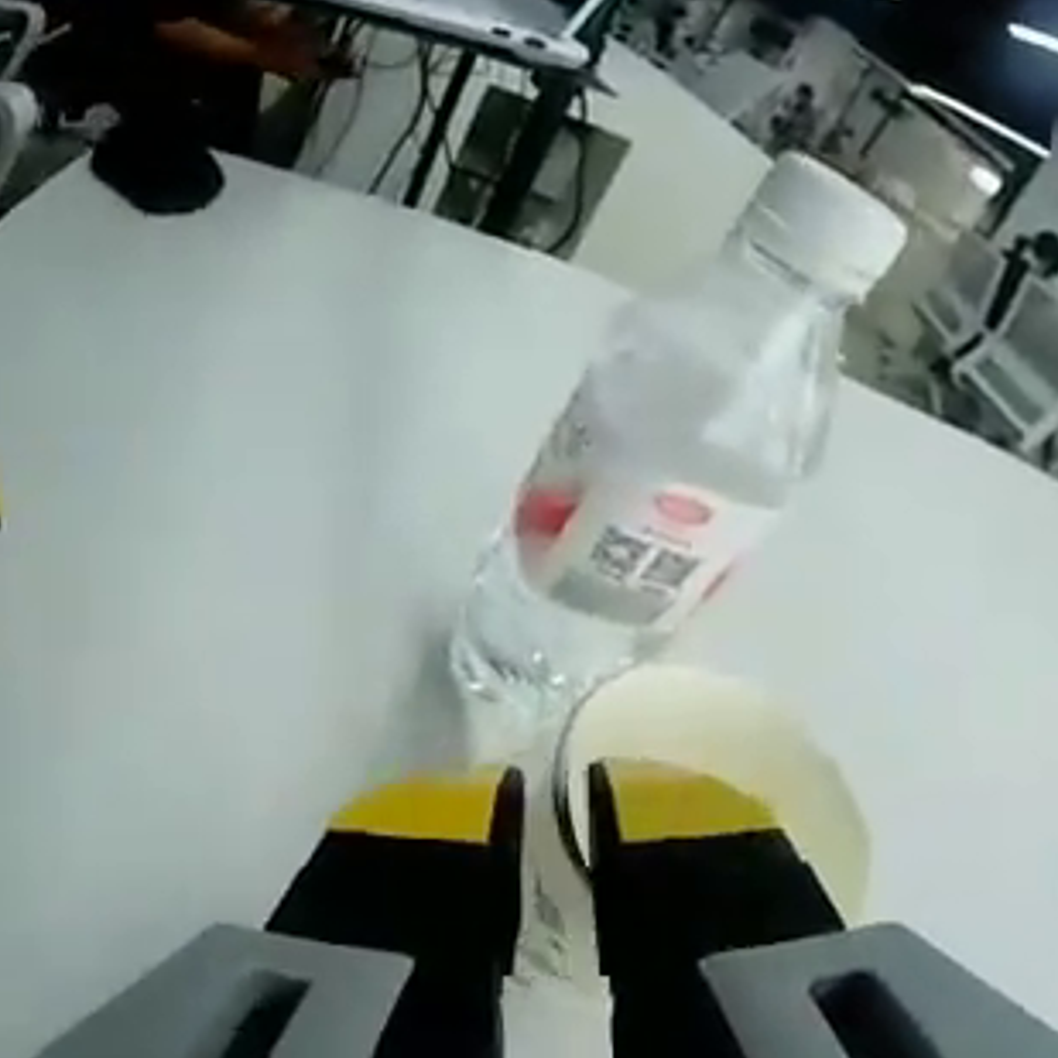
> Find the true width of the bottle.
Around 5.2 centimeters
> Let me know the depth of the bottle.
Around 15.0 centimeters
